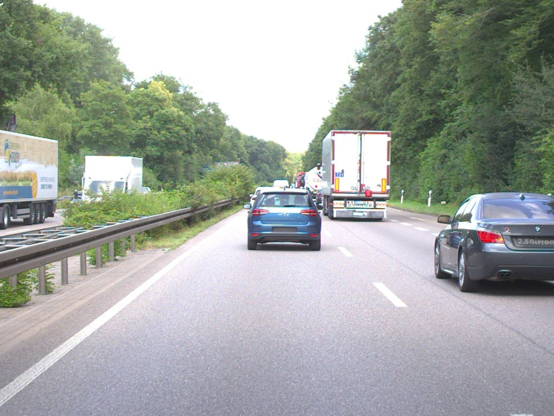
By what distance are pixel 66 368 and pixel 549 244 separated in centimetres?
840

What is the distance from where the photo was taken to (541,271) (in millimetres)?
17145

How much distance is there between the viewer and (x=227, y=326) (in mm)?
14199

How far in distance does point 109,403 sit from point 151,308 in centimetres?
686

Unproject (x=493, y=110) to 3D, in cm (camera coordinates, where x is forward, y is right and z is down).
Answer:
(7578, 1255, -564)

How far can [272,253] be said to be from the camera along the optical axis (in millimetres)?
28411

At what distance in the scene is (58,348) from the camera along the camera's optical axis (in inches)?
476

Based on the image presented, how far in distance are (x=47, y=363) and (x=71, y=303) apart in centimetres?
591

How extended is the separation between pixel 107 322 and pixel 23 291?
8.46 feet

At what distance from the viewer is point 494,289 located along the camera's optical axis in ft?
58.9

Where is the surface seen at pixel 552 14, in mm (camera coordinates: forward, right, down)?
(57707, 12167, -8500)

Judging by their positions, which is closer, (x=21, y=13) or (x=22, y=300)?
(x=22, y=300)

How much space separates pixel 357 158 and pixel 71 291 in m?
38.0

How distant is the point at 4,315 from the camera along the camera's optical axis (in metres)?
15.9

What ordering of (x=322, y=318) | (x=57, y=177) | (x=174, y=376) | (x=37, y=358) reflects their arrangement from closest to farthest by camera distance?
(x=174, y=376) → (x=37, y=358) → (x=322, y=318) → (x=57, y=177)

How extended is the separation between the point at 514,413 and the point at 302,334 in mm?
4757

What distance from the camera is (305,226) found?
29.1 m

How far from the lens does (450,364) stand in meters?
11.3

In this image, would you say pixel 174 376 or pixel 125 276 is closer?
pixel 174 376

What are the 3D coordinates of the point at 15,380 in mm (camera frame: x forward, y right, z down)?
(10084, -2018, 1322)

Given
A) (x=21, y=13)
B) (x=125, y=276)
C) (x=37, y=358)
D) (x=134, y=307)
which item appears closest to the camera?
(x=37, y=358)

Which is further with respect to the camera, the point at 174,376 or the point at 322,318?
the point at 322,318

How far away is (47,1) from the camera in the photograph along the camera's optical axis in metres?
78.1
